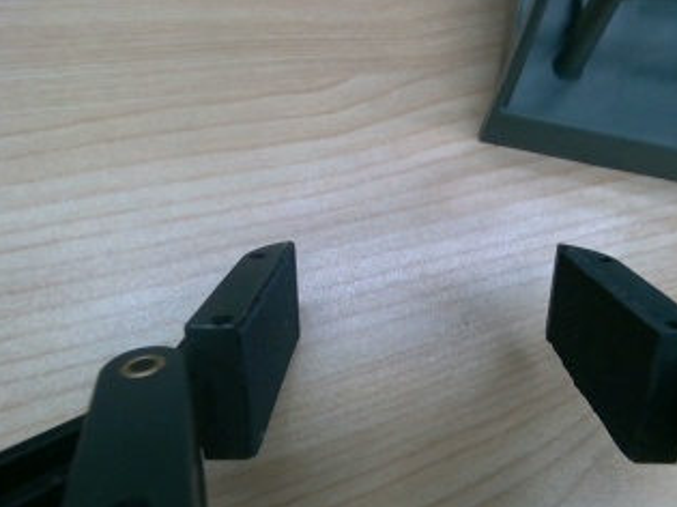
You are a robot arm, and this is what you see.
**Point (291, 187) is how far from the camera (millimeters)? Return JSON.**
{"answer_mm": 129}

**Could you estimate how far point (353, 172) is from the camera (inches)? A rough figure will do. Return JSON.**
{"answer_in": 5}

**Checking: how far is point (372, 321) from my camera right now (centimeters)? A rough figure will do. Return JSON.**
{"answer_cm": 11}

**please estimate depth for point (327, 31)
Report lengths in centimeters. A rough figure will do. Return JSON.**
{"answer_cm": 16}

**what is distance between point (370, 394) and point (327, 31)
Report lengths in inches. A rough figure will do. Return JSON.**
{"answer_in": 5}

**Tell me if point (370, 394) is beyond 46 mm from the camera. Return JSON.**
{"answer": true}

